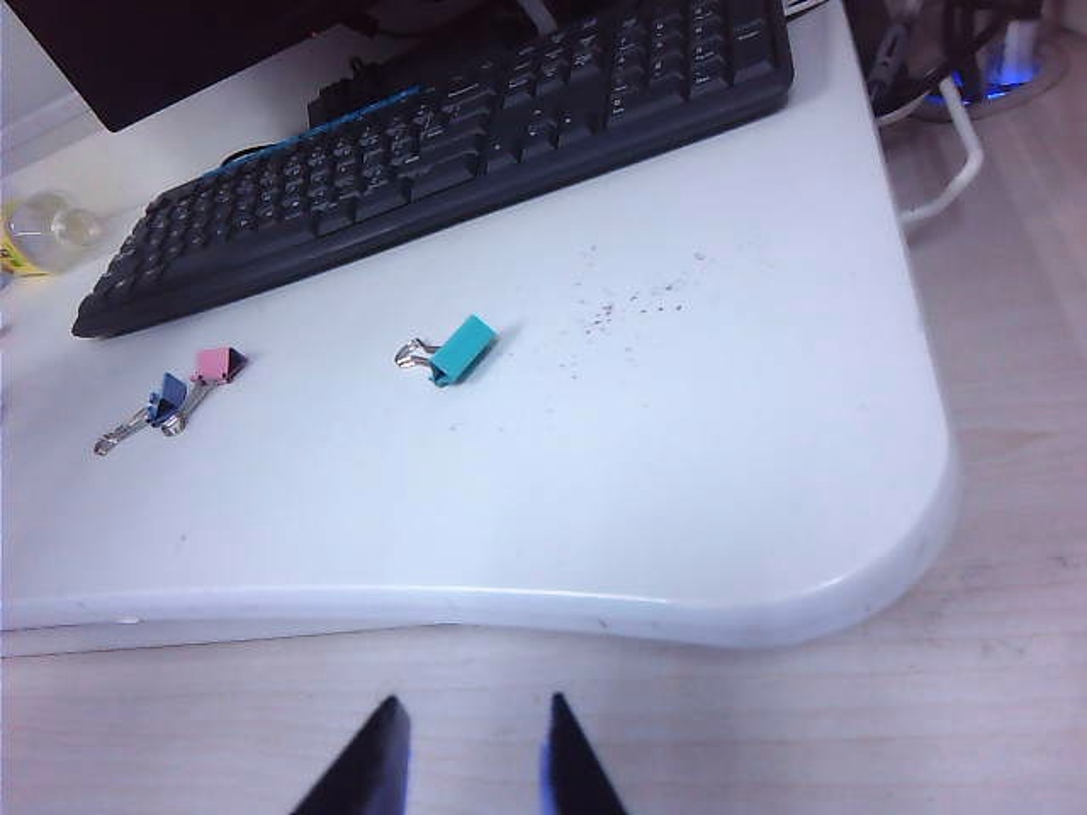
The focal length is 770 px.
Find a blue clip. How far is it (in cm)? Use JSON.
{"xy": [163, 403], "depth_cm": 36.5}
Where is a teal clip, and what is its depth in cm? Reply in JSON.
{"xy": [450, 360], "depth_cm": 28.0}
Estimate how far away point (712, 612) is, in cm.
17.8
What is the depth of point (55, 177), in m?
0.724
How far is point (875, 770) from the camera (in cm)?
19.3
